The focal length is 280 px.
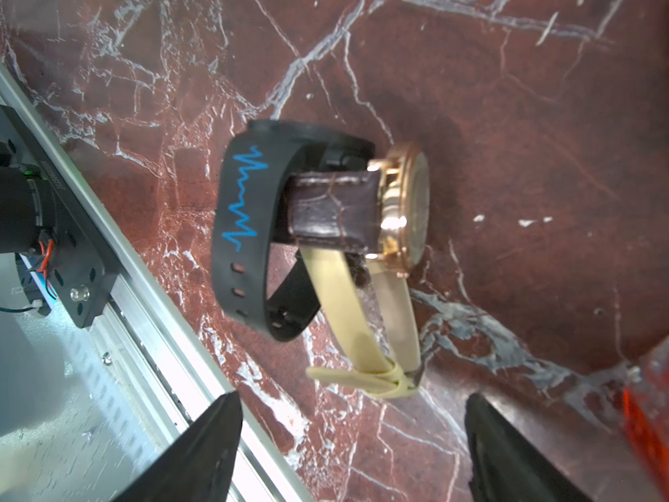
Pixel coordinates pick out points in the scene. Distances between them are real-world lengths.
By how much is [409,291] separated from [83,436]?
0.324m

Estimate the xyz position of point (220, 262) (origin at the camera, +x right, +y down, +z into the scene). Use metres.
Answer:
(-0.032, 0.003, 0.082)

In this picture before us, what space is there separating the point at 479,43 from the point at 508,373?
0.115 metres

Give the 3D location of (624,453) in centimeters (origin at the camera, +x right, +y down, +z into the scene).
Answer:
(9.9, 6.4, 9.2)

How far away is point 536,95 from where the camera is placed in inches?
3.62

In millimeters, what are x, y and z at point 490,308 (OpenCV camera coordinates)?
(60, 20, 106)

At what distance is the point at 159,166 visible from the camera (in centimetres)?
18.7

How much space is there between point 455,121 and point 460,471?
0.441ft

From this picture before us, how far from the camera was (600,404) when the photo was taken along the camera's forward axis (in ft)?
0.307

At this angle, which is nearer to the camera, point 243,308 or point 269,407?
point 243,308

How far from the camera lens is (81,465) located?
0.272 meters

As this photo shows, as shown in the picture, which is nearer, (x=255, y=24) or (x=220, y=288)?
(x=220, y=288)

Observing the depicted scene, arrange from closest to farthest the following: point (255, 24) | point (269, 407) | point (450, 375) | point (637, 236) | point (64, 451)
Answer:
point (637, 236) < point (450, 375) < point (255, 24) < point (269, 407) < point (64, 451)

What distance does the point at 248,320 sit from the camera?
3.40 inches

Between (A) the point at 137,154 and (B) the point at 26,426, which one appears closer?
(A) the point at 137,154

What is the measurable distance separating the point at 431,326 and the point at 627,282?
0.065 metres

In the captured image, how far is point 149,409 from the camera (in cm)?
21.4

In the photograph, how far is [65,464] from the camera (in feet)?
0.941

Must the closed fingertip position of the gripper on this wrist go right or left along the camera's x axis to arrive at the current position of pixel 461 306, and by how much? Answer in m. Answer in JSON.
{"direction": "right", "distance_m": 0.046}

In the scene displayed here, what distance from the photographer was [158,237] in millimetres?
196

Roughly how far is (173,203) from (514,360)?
0.657ft

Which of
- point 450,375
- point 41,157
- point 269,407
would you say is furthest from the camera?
point 41,157

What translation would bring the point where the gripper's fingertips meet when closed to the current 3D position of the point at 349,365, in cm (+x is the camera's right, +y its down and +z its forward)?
(0.2, 0.3, 4.2)

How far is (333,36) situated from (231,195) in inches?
3.57

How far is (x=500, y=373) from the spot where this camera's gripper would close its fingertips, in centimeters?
6.1

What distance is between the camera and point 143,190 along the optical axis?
0.646 ft

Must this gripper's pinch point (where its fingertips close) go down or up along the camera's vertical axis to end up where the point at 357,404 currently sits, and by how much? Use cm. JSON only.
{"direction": "down", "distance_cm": 2.0}
